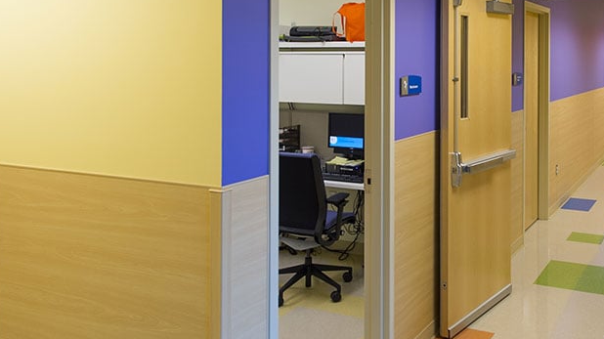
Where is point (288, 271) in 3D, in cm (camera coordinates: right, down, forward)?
(-8, 71, 500)

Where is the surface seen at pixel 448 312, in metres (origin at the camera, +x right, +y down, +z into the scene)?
(0.84, 0.82, 3.96)

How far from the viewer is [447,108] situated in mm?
3836

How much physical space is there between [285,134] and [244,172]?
136 inches

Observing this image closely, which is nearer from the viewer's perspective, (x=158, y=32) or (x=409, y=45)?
(x=158, y=32)

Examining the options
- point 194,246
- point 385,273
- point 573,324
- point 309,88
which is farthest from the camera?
point 309,88

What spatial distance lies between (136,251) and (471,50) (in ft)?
7.64

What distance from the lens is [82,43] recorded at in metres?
2.59

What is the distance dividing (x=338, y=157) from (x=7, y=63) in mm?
3070

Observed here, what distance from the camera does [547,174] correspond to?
691 cm

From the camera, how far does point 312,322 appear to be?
444 centimetres

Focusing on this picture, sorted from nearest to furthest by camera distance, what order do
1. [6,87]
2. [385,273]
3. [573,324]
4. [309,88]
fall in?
[6,87]
[385,273]
[573,324]
[309,88]

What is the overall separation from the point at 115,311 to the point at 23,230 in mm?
524

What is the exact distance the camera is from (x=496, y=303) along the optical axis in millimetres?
4536

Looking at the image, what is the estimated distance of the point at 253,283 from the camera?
8.07 feet

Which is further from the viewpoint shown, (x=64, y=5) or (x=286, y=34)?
(x=286, y=34)

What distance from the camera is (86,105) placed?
103 inches

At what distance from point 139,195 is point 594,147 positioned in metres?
8.96

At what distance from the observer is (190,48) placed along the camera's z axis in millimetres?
2333

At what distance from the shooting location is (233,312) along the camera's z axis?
7.78 feet

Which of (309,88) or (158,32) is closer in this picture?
(158,32)

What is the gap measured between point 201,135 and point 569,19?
678cm

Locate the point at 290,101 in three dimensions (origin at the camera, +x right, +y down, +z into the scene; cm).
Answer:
(-7, -53, 554)
